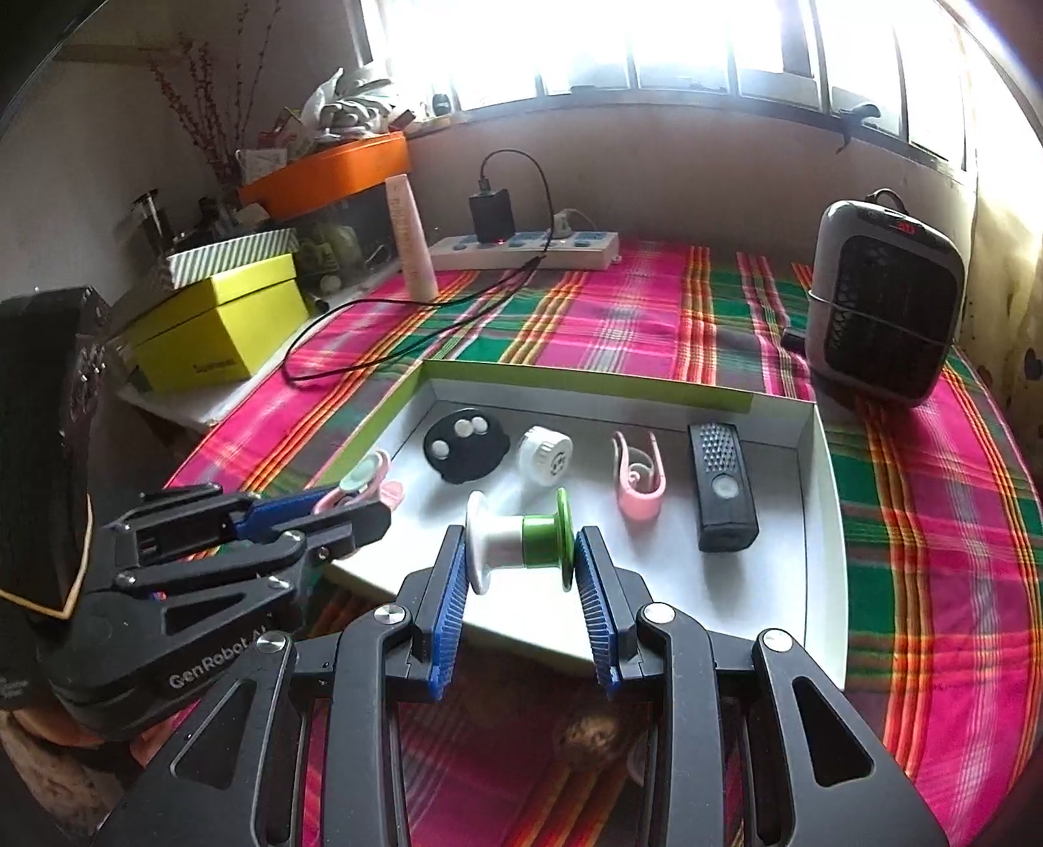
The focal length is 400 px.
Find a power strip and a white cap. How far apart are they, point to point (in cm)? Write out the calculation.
Power strip: pixel (585, 251), depth: about 40.0 cm
White cap: pixel (545, 451), depth: about 18.9 cm
Offset in the image plane: about 21.7 cm
Depth offset = 40.0 - 18.9 = 21.1 cm
Distance = sqrt(offset in the image plane^2 + depth offset^2) = sqrt(21.7^2 + 21.1^2) = 30.3 cm
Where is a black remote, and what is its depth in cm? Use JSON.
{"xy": [725, 513], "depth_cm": 15.1}
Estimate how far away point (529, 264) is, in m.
0.40
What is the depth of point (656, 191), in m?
0.46
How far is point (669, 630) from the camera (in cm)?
7.1
